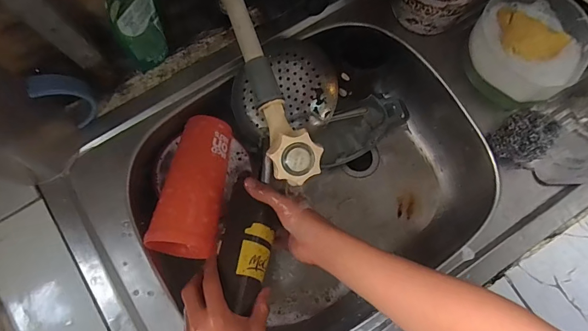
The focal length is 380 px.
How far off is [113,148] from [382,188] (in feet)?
1.342

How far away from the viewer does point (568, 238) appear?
1.576 feet

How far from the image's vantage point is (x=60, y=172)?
504mm

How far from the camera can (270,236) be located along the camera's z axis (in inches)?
18.51

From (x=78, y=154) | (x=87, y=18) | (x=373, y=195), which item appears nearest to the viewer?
(x=87, y=18)

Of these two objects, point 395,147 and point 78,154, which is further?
point 395,147

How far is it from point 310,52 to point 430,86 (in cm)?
20.4

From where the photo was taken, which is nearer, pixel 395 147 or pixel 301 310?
pixel 301 310

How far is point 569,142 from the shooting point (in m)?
0.532

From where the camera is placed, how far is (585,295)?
46.7 centimetres

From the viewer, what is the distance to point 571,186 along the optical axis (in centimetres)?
49.7

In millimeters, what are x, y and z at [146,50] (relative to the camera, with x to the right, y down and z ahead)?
(-203, -157, 517)

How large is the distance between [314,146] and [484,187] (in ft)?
1.168

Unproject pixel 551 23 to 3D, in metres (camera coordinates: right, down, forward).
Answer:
(0.363, -0.201, 0.532)

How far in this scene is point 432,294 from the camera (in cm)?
34.6

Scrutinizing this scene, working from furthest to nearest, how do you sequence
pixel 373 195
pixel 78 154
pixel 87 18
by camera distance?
pixel 373 195 → pixel 78 154 → pixel 87 18

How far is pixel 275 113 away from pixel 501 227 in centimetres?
33.0

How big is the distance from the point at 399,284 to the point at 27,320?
0.436 meters

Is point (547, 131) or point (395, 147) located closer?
point (547, 131)

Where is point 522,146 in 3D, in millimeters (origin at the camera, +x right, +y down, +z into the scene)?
(297, -25, 490)

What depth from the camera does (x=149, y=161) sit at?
52.6cm

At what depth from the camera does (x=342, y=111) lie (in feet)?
2.036

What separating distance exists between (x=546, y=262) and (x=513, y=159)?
5.28 inches
